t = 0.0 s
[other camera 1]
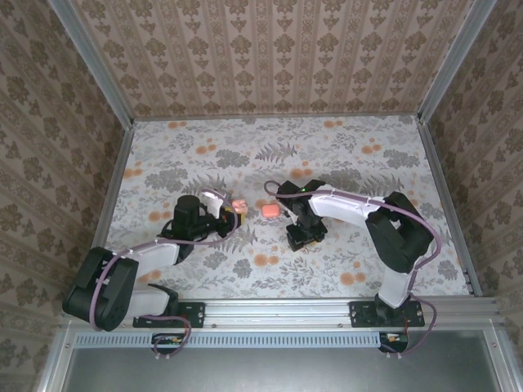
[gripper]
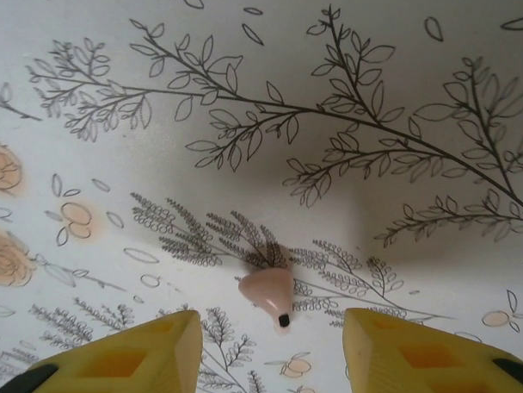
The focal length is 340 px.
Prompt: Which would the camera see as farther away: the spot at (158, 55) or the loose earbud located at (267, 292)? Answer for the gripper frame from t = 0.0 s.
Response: the loose earbud located at (267, 292)

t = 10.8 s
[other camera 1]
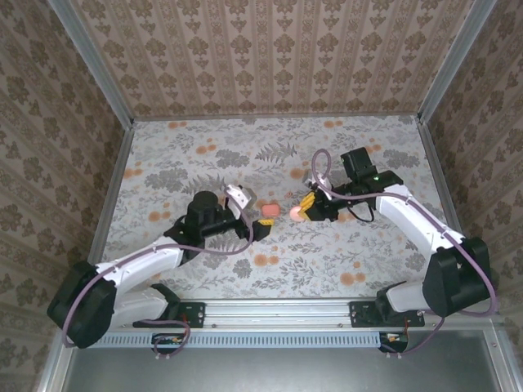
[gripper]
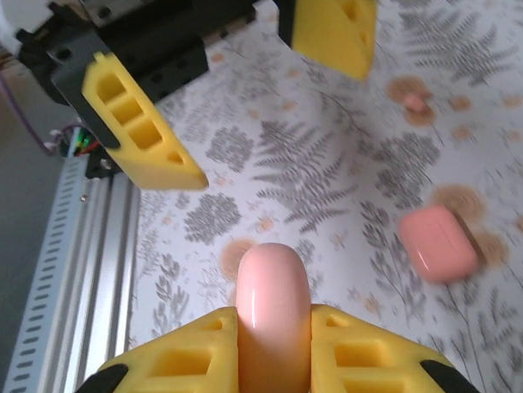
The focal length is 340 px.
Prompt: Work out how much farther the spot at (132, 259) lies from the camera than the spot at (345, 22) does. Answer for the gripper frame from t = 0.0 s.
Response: 0.041 metres

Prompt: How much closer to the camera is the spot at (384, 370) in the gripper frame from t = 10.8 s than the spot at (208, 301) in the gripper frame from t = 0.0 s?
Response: 0.058 metres

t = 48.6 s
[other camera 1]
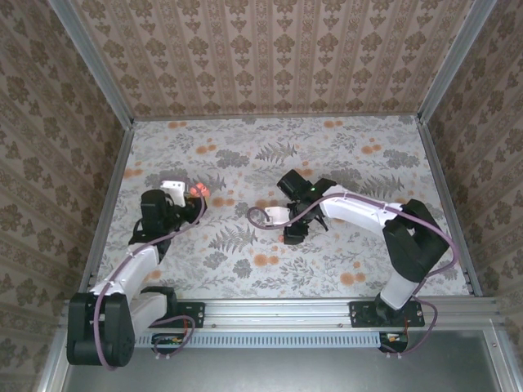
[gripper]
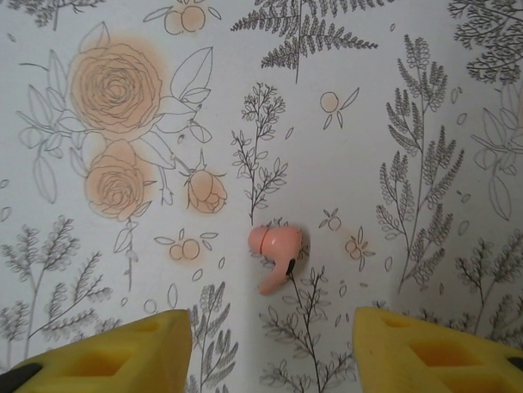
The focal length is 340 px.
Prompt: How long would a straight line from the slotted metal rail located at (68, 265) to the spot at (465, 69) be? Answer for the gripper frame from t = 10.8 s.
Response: 0.483 metres

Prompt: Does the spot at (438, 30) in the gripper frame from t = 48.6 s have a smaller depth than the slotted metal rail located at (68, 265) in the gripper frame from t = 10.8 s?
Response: yes

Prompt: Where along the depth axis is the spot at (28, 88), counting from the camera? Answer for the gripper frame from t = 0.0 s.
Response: 0.082 metres

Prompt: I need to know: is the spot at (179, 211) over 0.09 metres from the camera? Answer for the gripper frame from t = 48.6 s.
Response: yes

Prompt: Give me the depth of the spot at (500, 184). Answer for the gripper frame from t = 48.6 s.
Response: 0.145 metres

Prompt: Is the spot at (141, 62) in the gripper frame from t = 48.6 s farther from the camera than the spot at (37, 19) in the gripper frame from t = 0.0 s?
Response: yes

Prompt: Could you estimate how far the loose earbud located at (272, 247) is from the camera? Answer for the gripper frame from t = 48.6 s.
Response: 0.135 metres

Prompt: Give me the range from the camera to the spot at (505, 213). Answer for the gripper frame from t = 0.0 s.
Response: 0.089 metres

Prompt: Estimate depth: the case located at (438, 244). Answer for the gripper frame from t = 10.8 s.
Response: 0.247 metres

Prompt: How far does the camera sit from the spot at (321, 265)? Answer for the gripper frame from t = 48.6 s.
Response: 0.149 metres

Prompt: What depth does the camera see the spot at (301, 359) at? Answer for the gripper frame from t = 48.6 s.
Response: 0.153 metres

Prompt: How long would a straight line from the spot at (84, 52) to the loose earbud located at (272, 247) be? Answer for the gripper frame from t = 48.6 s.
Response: 0.114 metres

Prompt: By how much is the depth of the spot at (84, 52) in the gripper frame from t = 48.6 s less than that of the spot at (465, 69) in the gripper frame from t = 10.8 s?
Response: 0.207 metres

